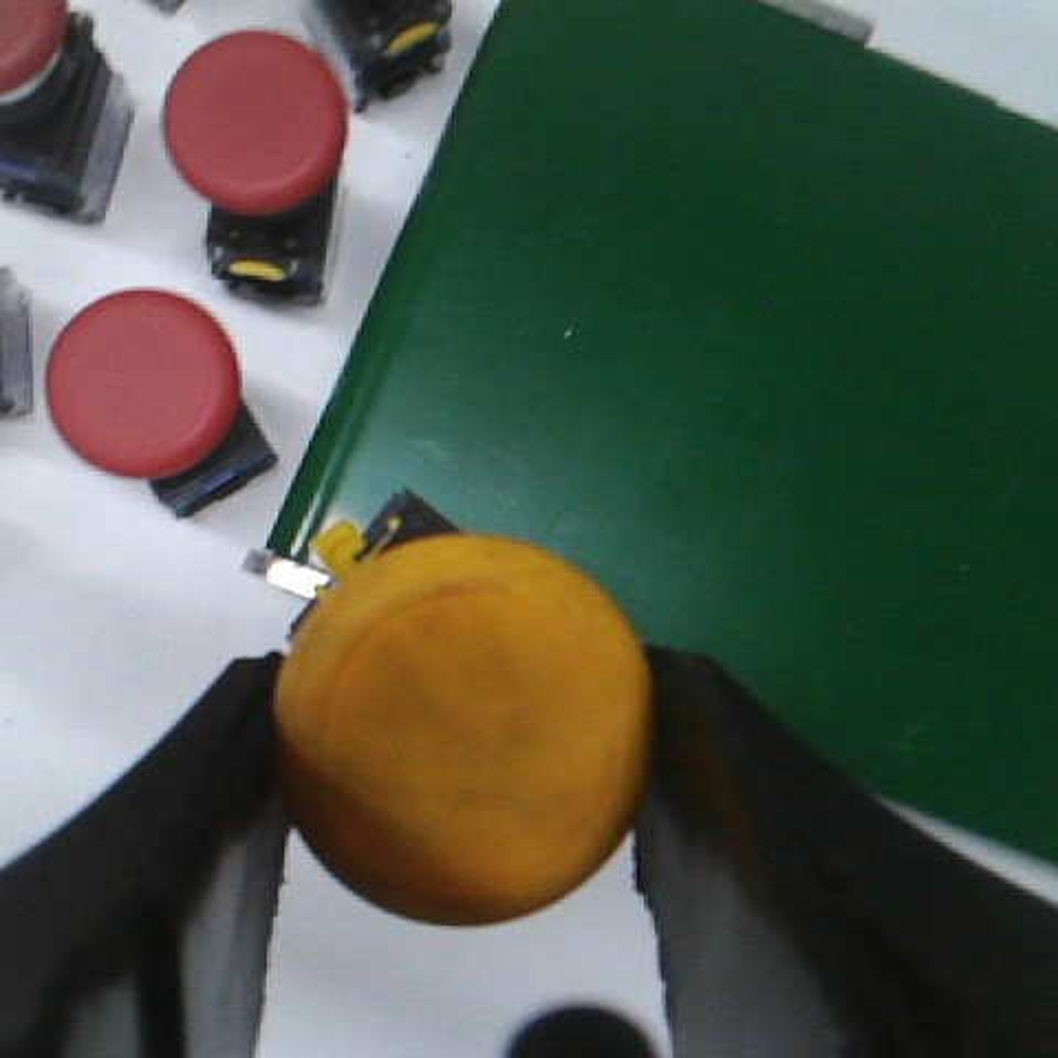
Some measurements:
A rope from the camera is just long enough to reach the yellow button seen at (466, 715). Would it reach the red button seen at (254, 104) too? no
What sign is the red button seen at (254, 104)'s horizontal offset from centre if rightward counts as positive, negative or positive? negative
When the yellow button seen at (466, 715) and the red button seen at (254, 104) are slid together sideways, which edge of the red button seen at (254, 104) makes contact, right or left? right
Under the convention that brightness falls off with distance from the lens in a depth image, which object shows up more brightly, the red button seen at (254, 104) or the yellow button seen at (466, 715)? the yellow button
